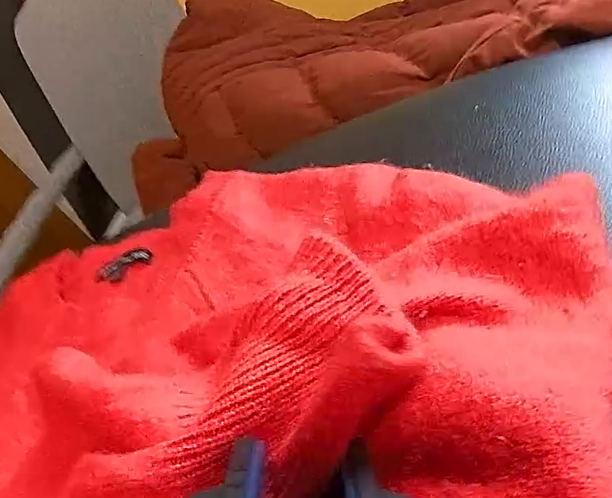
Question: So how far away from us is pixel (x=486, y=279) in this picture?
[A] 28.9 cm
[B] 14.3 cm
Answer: [B] 14.3 cm

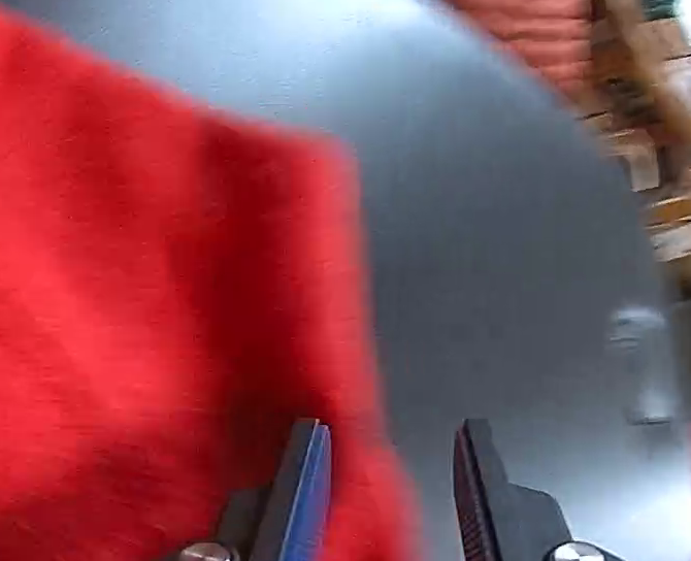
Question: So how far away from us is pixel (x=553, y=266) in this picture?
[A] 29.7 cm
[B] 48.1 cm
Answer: [B] 48.1 cm

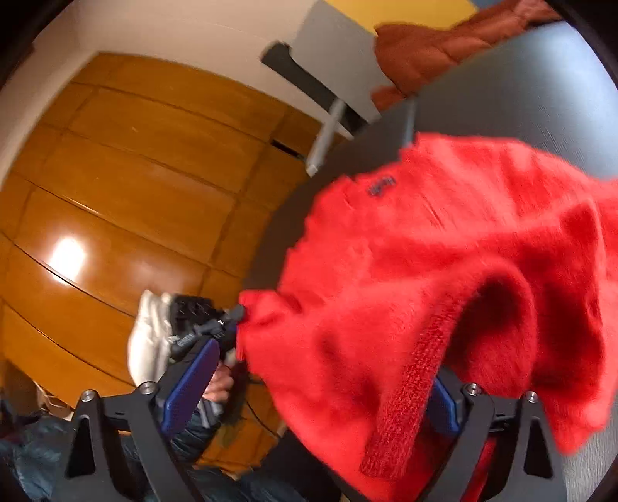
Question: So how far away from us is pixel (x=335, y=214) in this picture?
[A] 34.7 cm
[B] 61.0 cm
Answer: [A] 34.7 cm

